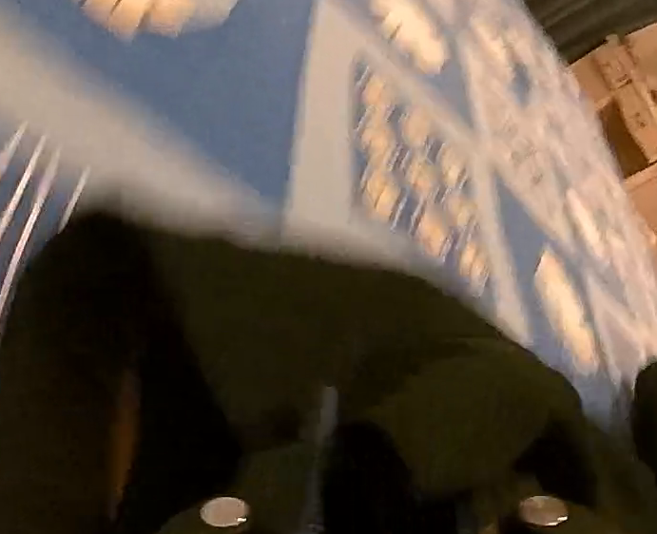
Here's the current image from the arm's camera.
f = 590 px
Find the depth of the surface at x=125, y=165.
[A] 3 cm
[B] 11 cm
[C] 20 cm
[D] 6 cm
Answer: [C] 20 cm
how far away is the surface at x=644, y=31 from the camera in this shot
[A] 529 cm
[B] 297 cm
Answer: [B] 297 cm
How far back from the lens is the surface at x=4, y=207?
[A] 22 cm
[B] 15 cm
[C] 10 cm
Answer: [B] 15 cm
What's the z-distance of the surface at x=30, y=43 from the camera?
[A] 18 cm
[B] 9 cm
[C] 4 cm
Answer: [A] 18 cm
